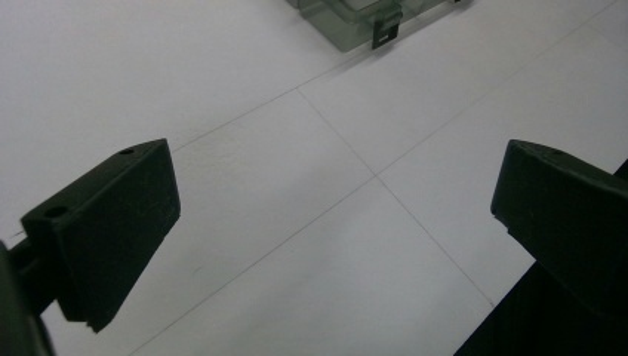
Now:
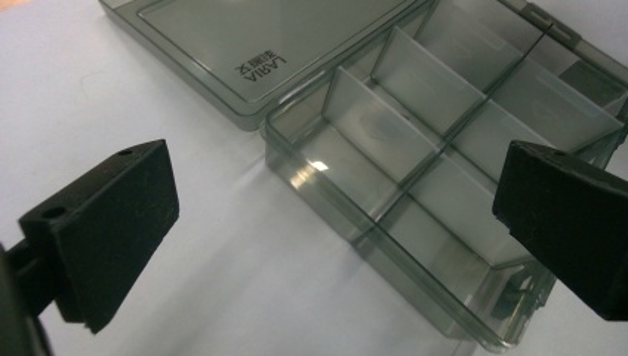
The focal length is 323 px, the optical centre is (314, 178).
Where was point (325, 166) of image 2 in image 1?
out of view
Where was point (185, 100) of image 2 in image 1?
out of view
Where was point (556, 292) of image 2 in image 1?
[422, 54]
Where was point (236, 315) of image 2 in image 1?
[230, 27]
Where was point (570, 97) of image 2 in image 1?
out of view
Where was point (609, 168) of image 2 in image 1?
[490, 11]
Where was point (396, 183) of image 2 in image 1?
out of view
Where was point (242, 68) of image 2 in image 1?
out of view
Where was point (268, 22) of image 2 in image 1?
out of view
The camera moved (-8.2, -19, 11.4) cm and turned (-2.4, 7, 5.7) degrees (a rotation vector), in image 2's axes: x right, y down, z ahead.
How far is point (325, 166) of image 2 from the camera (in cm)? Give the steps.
Same point in image 1: out of view, so can't triangulate
Depth by eye ≈ 17.9 cm
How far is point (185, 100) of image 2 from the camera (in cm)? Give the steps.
Same point in image 1: out of view, so can't triangulate
Depth by eye ≈ 18.2 cm
